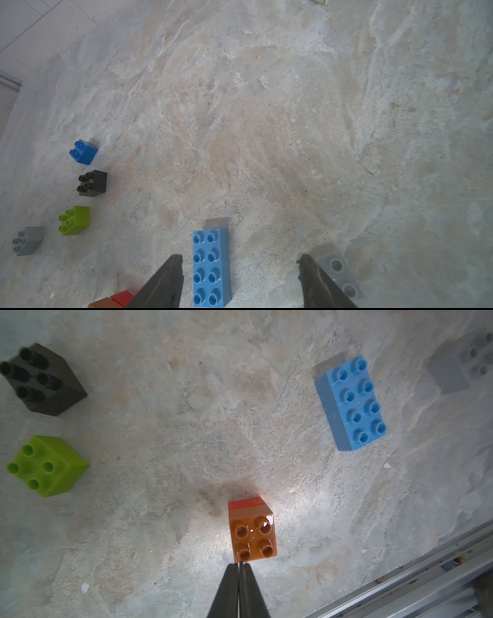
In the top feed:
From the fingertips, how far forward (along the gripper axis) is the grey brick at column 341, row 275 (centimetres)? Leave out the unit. 2.0
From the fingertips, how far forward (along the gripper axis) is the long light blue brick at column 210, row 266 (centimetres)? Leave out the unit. 4.5
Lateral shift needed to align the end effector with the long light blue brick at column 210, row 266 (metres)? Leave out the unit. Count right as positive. -0.028
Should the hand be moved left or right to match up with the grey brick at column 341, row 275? right
